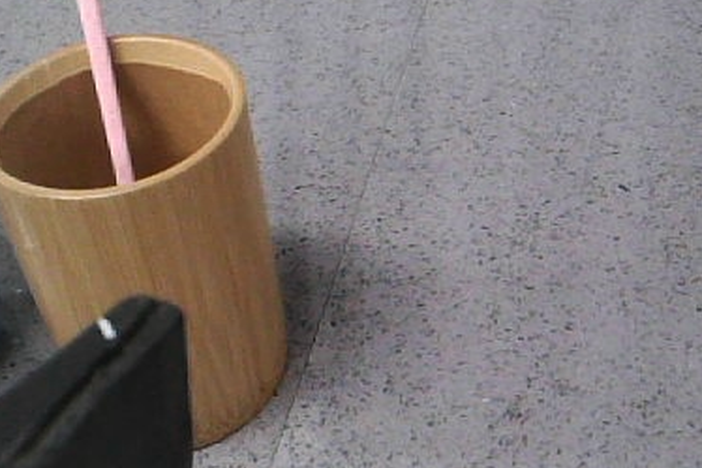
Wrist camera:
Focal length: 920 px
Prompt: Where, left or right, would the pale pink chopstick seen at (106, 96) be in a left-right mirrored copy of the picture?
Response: right

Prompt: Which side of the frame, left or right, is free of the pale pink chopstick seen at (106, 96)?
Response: right

